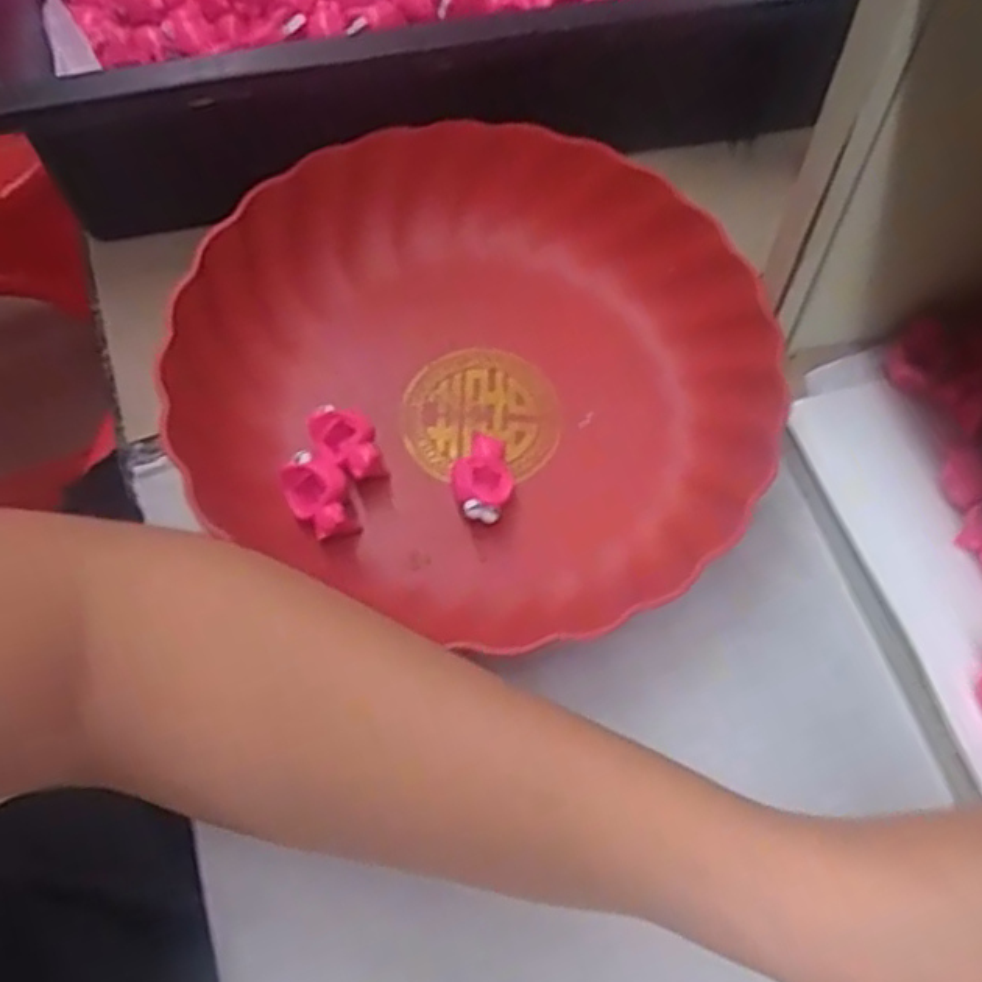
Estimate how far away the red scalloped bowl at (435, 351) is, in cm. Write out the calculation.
Edge pixels: (160, 390), (788, 390)
Physical size ≈ 27.2 cm
Apparent size = 788 - 160 = 628 px
Focal length ≈ 930 px
Distance from the camera = focal length · physical size / apparent size = 930 · 27.2 / 628 = 40.3 cm
